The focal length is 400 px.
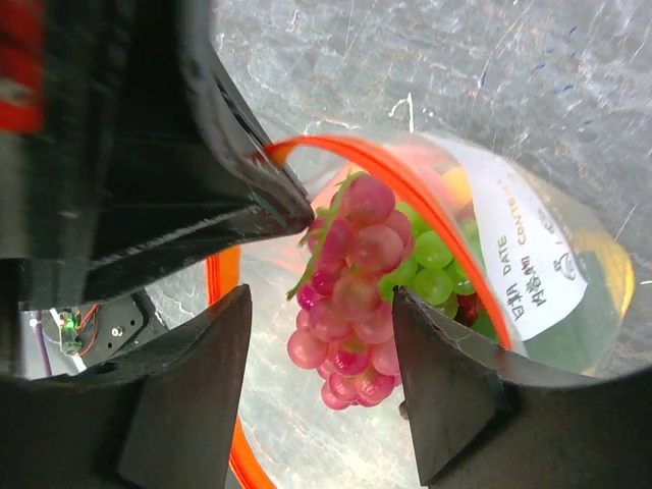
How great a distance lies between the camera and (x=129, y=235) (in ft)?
0.304

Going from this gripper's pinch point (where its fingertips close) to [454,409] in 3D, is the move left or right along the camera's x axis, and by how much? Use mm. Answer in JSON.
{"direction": "right", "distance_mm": 28}

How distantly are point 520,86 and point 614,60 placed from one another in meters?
0.066

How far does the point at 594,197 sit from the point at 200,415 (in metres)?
0.317

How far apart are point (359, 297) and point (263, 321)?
243 millimetres

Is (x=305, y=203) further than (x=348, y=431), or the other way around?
(x=348, y=431)

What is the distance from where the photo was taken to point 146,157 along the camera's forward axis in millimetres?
73

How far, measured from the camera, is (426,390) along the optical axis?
0.335 feet

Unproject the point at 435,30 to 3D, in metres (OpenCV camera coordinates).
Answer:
(0.096, -0.188, 0.344)

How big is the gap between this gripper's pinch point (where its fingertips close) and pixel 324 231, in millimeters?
22

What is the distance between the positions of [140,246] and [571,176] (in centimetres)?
31.4

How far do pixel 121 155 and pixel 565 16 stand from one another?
1.207 ft

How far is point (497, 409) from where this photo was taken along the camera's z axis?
60 mm

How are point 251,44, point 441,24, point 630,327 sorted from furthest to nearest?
1. point 251,44
2. point 441,24
3. point 630,327

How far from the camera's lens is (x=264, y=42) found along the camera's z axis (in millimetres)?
403

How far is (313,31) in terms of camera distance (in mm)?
385

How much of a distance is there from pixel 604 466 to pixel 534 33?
36.4cm

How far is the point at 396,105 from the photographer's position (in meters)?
0.351

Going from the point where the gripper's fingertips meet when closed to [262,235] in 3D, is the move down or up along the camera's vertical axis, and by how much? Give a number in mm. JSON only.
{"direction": "up", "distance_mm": 20}

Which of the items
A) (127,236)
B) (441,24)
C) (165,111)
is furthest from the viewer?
(441,24)

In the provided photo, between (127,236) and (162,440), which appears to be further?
(127,236)

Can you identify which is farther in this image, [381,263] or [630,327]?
[630,327]

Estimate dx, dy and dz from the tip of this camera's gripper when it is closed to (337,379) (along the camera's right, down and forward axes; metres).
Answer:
(0.007, 0.042, 0.026)

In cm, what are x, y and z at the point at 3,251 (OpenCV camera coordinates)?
(-4.4, 0.1, 5.4)

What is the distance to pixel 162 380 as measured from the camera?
0.069 m

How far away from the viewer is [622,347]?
0.924 ft

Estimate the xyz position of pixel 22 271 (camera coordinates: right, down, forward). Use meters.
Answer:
(-0.060, 0.005, 0.078)
